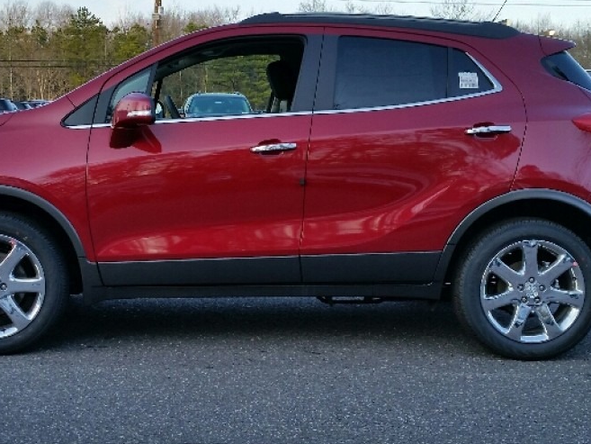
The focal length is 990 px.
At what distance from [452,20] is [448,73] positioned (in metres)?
0.39

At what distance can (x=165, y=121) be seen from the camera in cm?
526

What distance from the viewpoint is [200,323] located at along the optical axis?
6179 mm

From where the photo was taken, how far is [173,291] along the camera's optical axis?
5.29 meters

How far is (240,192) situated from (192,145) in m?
0.35

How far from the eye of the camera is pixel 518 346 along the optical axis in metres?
5.38

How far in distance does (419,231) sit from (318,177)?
0.61 meters

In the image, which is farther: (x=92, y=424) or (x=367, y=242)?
(x=367, y=242)

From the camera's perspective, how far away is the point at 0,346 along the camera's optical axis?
5.21 metres

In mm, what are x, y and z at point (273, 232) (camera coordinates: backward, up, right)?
(-5255, -57, -120)

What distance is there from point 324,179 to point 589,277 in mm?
1511

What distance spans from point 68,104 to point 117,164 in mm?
452

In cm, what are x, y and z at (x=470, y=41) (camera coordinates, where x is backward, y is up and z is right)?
(-552, 100, 97)

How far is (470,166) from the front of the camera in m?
5.31

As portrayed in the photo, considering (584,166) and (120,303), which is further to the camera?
(120,303)

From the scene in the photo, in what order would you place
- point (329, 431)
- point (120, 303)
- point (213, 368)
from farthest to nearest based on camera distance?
point (120, 303) → point (213, 368) → point (329, 431)

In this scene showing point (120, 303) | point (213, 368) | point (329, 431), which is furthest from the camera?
point (120, 303)

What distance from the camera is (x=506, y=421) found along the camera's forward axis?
14.4 feet

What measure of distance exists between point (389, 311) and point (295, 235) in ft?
5.43

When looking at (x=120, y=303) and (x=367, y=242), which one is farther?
(x=120, y=303)

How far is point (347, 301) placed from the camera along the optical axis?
5729 mm

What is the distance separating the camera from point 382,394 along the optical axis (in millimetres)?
4752

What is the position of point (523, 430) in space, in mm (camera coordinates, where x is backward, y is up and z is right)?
(-4271, -882, 965)
